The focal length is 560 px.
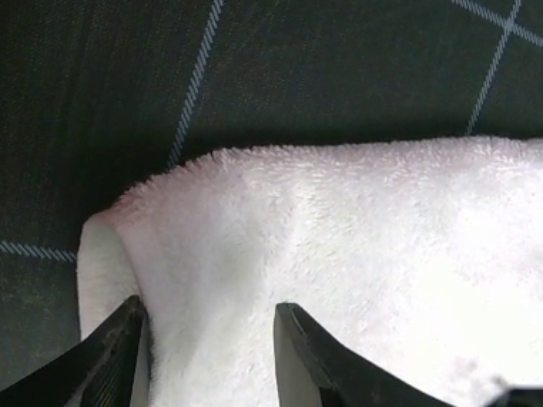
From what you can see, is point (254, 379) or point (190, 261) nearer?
point (190, 261)

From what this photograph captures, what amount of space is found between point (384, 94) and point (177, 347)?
10.5 centimetres

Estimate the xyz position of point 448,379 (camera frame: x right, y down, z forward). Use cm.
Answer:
(6.6, 6.7, 21.2)

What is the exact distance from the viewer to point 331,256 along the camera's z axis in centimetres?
17.5

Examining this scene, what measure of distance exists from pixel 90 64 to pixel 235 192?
0.051 m

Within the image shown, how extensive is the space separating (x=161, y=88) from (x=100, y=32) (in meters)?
0.022

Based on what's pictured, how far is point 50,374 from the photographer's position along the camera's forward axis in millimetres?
88

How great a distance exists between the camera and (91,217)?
154mm

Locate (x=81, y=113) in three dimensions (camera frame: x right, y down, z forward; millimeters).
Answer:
(-50, -24, 147)

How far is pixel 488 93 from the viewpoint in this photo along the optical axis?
208mm

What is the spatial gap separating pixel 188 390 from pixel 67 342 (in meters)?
0.040

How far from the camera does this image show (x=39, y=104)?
0.142 meters

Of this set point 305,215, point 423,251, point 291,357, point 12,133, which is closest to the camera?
point 291,357

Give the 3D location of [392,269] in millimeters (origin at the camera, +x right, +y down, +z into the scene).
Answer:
(39, 22, 186)

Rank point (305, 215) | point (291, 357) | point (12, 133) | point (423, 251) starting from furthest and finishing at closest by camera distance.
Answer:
point (423, 251) → point (305, 215) → point (12, 133) → point (291, 357)

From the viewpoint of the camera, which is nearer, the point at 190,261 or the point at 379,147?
the point at 190,261

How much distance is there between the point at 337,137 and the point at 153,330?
0.278 feet

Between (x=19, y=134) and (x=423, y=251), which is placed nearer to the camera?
(x=19, y=134)

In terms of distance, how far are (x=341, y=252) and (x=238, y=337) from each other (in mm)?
41

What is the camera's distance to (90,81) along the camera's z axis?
0.480 ft

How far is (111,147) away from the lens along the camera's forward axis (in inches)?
6.01

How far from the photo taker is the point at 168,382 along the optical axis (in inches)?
6.45

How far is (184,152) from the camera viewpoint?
6.42 inches
